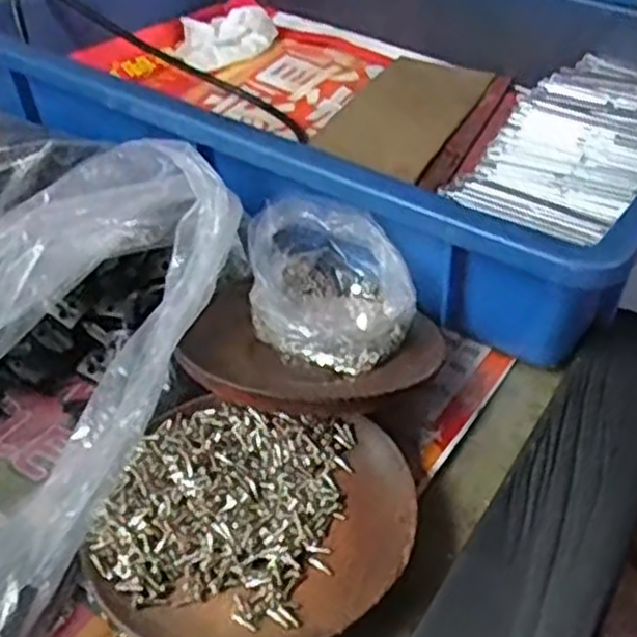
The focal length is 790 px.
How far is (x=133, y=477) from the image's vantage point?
0.293 metres

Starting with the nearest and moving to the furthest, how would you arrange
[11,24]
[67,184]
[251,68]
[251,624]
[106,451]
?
[251,624] → [106,451] → [67,184] → [11,24] → [251,68]

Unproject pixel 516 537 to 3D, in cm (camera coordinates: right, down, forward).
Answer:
(7.2, 8.0, 28.6)

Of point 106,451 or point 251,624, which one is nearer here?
point 251,624

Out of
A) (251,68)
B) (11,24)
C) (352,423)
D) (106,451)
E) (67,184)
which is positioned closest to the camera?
(106,451)

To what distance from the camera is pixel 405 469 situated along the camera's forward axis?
29.5 cm

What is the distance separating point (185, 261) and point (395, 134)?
0.639 feet

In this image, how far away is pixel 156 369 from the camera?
0.311 metres

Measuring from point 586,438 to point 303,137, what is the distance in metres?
0.285

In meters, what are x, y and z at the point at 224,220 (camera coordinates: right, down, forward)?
(-0.042, -0.045, 0.362)

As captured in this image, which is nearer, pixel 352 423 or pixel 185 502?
pixel 185 502

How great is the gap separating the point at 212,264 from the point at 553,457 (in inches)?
6.61

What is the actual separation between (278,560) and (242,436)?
5.6cm

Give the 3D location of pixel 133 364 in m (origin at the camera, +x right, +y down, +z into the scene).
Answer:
(-0.072, 0.018, 0.313)

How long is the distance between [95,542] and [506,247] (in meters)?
0.186

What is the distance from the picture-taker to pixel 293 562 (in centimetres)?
27.7

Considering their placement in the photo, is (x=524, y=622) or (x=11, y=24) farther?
(x=11, y=24)

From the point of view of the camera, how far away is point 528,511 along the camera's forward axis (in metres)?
0.293

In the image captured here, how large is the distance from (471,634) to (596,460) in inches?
3.73

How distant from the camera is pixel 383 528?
0.919 feet

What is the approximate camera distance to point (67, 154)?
419mm

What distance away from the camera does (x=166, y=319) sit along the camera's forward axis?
12.94 inches

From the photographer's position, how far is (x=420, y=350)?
0.348m
